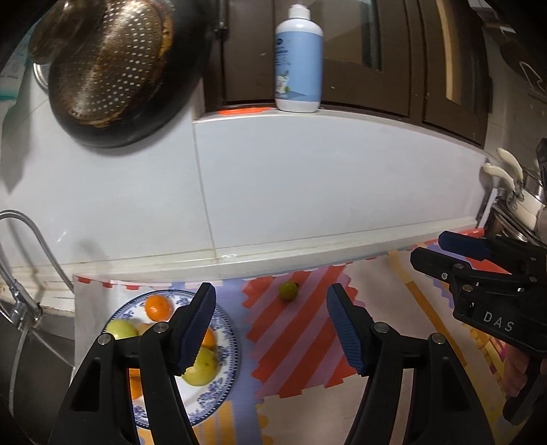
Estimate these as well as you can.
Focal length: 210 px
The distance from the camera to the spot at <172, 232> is 28.4 centimetres.
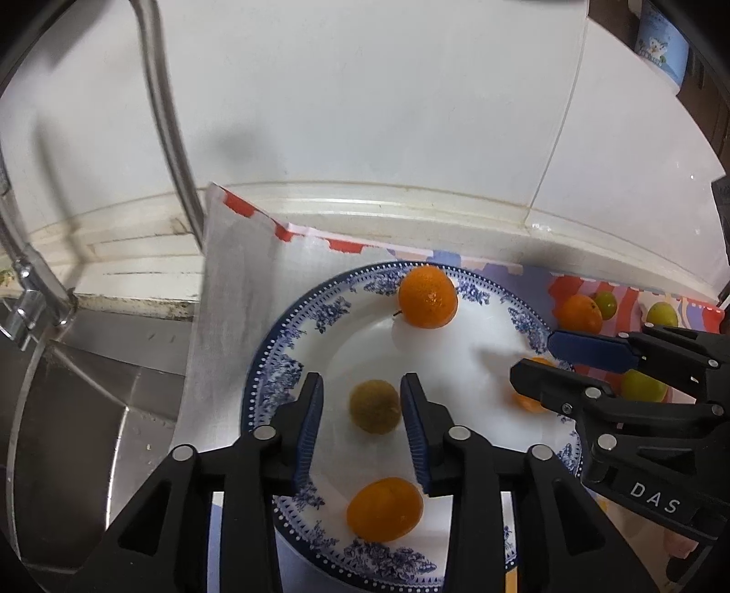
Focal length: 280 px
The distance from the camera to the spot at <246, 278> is 14.8 centimetres.
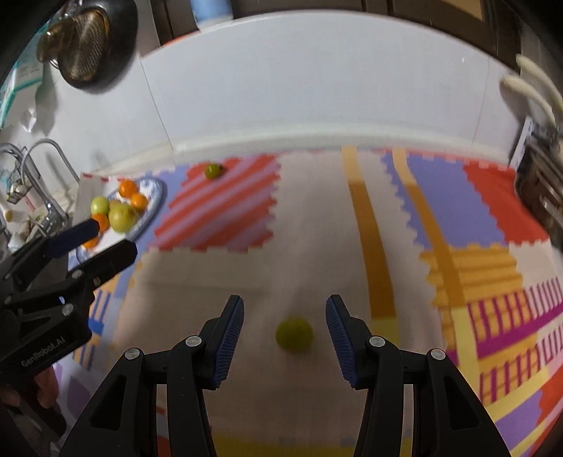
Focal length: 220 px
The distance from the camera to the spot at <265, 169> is 33.2 centimetres.
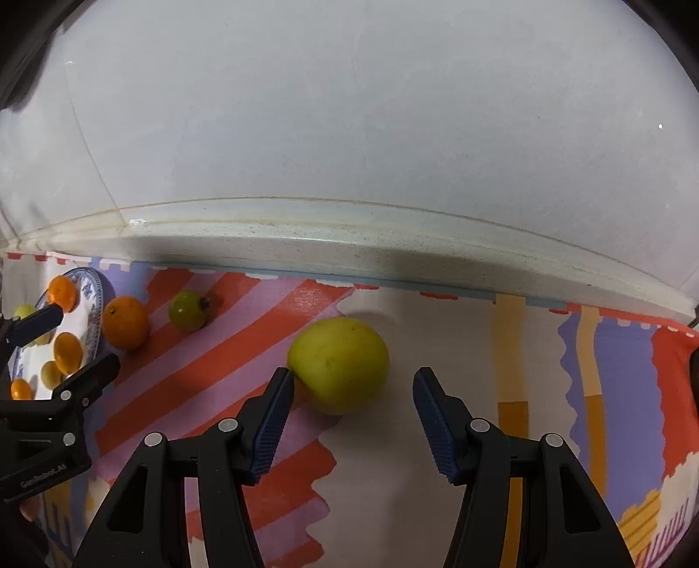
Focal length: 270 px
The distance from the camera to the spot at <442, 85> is 8.4 centimetres.
